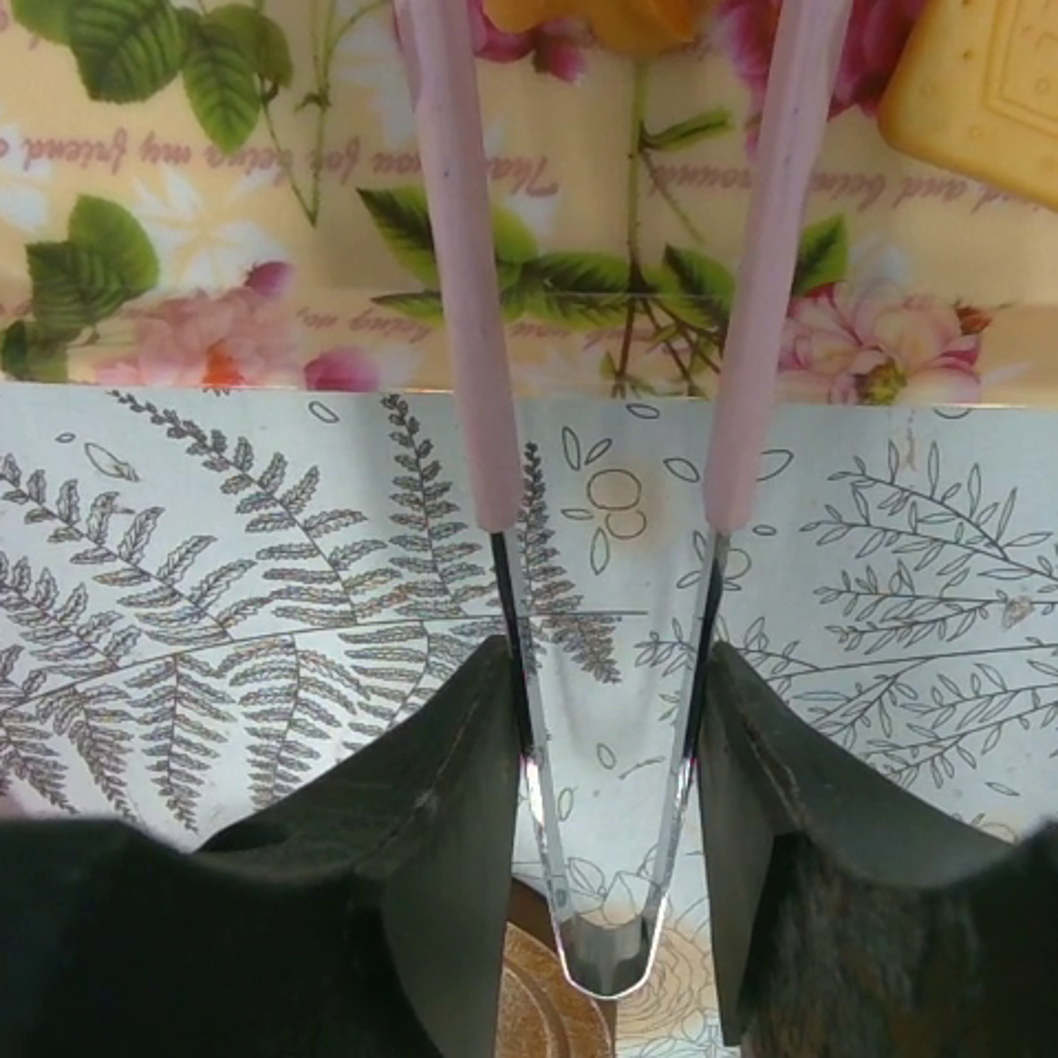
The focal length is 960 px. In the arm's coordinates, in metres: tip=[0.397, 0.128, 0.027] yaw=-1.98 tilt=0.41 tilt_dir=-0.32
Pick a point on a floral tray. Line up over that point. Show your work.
Floral tray: at (102, 188)
Spot straight below the gripper: (616, 588)
Gap right in the image ≈ -0.073 m
Gap up in the image ≈ 0.068 m
Image right, in the arm's axes = (cos(yaw), sin(yaw)) = (cos(-1.98), sin(-1.98)) = (-0.398, -0.917)
Image up, in the arm's axes = (-sin(yaw), cos(yaw)) = (0.917, -0.398)
Move = gap right · image right + gap up · image up = -0.073 · (-0.398, -0.917) + 0.068 · (0.917, -0.398) = (0.091, 0.040) m
Target = tip + move = (0.397, 0.128) + (0.091, 0.040) = (0.488, 0.168) m
Length of the move = √(0.091² + 0.040²) = 0.099 m
Lined up before moving (within 0.02 m)? 0.099 ≥ 0.02, so no
